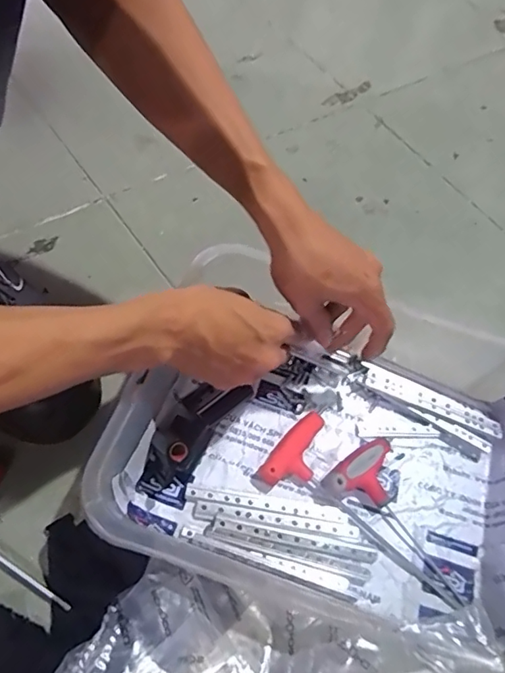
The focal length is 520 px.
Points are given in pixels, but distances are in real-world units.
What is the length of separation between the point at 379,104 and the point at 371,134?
0.064m

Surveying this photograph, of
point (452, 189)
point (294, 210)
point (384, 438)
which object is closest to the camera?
point (294, 210)

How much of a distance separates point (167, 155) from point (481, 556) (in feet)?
1.728

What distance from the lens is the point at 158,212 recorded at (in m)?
0.585

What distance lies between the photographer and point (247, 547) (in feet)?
1.306

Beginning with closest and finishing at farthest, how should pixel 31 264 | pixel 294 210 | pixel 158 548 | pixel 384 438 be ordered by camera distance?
pixel 158 548, pixel 294 210, pixel 384 438, pixel 31 264

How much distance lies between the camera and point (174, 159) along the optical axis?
615mm

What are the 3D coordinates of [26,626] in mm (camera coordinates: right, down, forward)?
(-156, 200, 353)

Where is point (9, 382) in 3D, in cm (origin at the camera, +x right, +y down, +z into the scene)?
(-12.9, 2.5, 27.6)

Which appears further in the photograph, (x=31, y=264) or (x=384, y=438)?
(x=31, y=264)

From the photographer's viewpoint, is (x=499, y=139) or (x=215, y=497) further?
(x=499, y=139)

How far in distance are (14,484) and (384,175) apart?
55.1 cm

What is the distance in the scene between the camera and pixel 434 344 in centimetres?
50.8

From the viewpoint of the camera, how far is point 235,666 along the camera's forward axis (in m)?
0.314

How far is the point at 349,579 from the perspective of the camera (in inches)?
15.79

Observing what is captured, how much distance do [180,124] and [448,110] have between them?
554 mm

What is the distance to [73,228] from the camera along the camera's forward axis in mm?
557

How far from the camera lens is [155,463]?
16.98 inches

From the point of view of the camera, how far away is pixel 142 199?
0.590m

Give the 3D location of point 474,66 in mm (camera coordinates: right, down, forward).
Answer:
(355, -432, 839)

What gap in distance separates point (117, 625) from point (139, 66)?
0.359m

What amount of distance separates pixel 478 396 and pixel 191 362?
0.943 feet

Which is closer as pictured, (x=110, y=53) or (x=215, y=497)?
(x=110, y=53)
